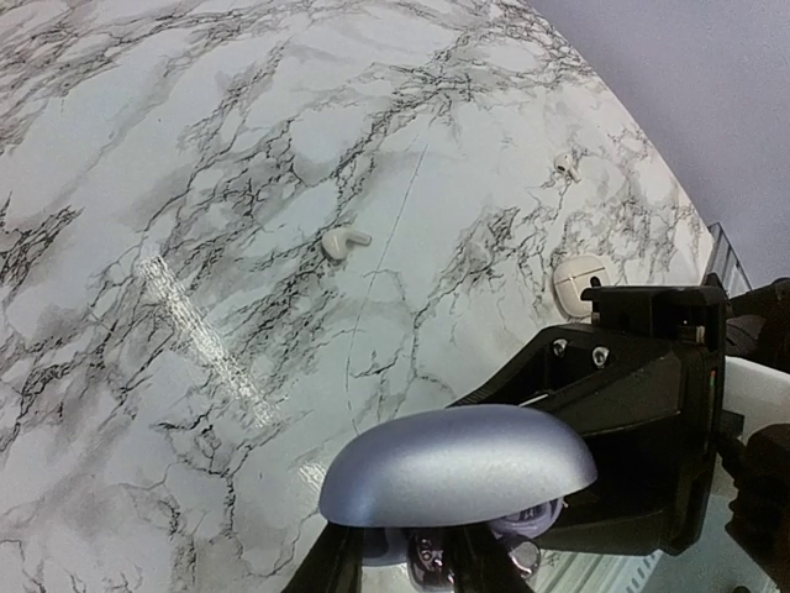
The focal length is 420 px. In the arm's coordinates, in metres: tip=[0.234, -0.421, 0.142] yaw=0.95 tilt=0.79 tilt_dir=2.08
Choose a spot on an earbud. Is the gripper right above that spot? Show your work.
Earbud: at (336, 240)
Spot straight below the gripper: (406, 522)
Gap right in the picture ≈ 0.009 m, ignoring height (the point only appears left of the landing spot because of the viewpoint)
Gap up in the picture ≈ 0.128 m
Picture right, in the arm's axes = (cos(yaw), sin(yaw)) = (cos(0.95), sin(0.95)) = (0.582, 0.813)
Picture up, in the arm's axes = (-sin(yaw), cos(yaw)) = (-0.813, 0.582)
Move = gap right × picture right + gap up × picture up = 0.009 × (0.582, 0.813) + 0.128 × (-0.813, 0.582) = (-0.099, 0.082) m
Goal = tip + move = (0.234, -0.421) + (-0.099, 0.082) = (0.135, -0.339) m
Length of the move = √((-0.099)² + 0.082²) = 0.129 m
Lined up (within 0.02 m)? 0.129 ≥ 0.02, so no
